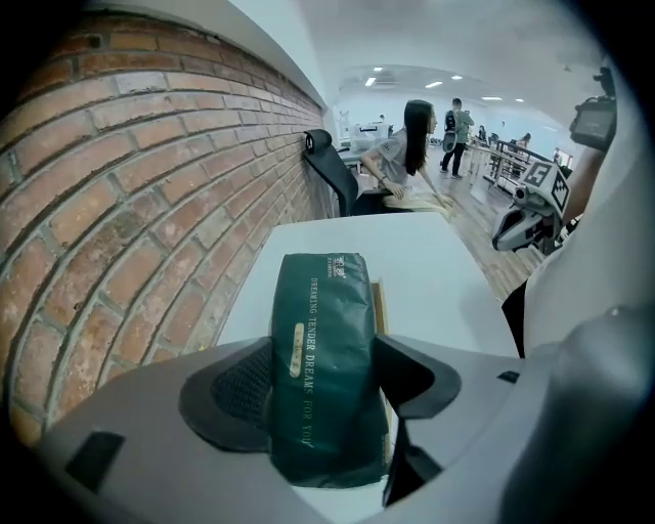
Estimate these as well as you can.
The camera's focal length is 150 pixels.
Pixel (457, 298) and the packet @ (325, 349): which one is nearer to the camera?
The packet @ (325, 349), by the look of it.
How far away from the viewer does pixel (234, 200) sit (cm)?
36.2 cm from the camera.
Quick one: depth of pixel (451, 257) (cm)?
Roughly 32.0 cm.
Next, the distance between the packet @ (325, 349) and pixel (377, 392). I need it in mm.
About 42 mm apart.
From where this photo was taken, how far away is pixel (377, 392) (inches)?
2.9 in or so.
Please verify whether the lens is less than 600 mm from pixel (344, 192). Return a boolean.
false
